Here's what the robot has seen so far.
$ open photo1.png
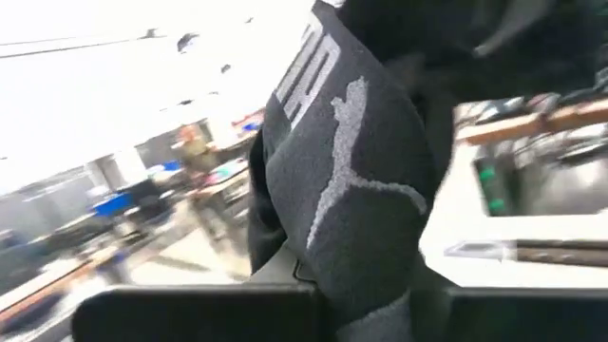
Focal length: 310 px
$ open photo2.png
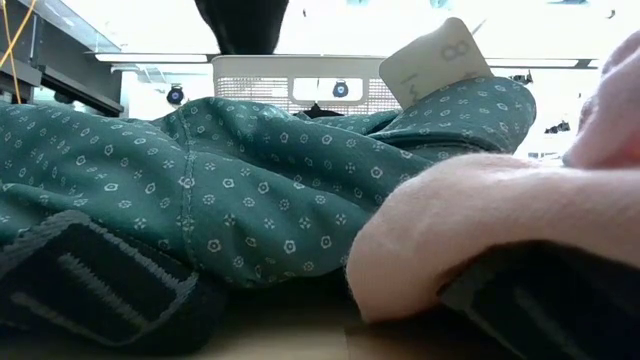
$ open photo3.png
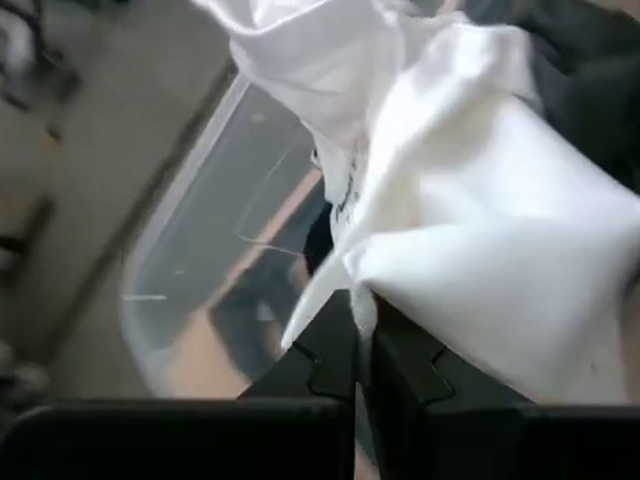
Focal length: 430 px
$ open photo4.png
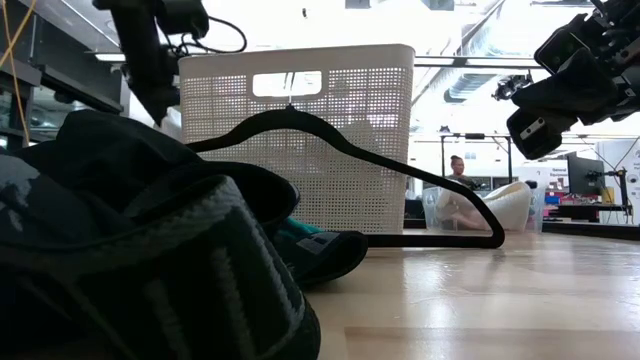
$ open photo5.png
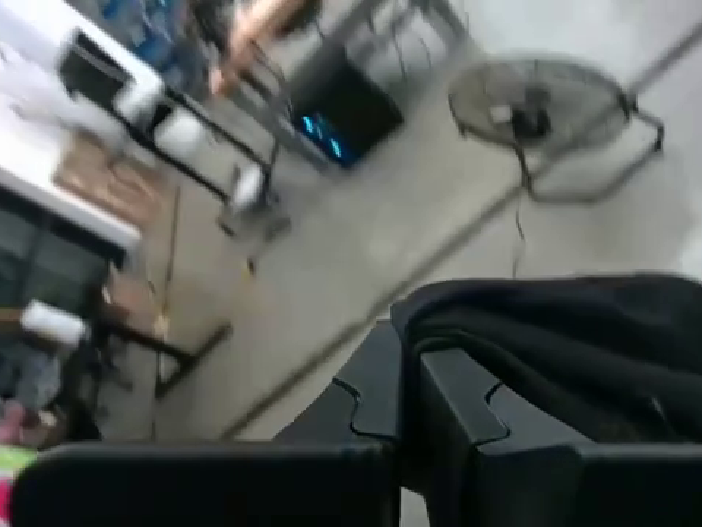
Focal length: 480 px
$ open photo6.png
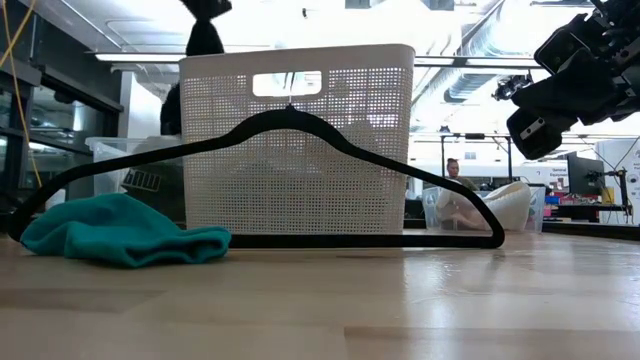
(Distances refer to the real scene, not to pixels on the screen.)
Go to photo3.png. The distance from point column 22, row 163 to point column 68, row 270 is one hundred six centimetres.
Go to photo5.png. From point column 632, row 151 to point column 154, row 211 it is four hundred fifty-nine centimetres.
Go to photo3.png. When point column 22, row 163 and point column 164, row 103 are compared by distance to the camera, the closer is point column 164, row 103.
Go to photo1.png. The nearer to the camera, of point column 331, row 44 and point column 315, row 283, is point column 315, row 283.
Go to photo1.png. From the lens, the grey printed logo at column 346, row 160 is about six centimetres away.
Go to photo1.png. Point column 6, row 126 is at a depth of three hundred thirty-three centimetres.
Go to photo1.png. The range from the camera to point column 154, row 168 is three hundred ninety-one centimetres.
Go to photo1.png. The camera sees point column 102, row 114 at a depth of three hundred seventy-seven centimetres.
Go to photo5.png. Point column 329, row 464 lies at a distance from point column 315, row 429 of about three centimetres.
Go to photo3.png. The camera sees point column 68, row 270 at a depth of two hundred twenty-nine centimetres.
